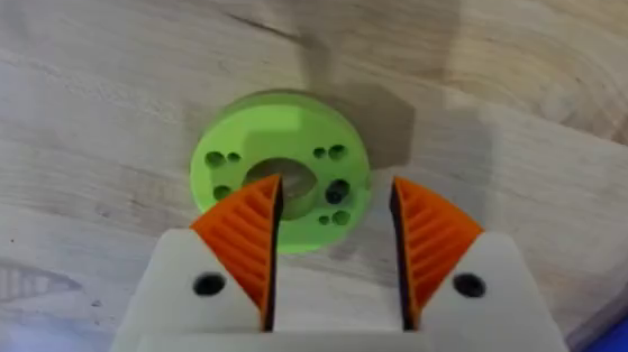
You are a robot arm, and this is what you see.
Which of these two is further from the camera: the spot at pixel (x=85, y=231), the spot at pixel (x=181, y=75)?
the spot at pixel (x=85, y=231)
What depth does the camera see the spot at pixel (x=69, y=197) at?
231 mm
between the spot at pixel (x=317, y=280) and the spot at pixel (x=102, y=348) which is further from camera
the spot at pixel (x=102, y=348)
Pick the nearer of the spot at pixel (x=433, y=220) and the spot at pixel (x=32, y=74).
the spot at pixel (x=433, y=220)
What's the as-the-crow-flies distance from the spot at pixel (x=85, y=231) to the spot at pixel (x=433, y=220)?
201 mm
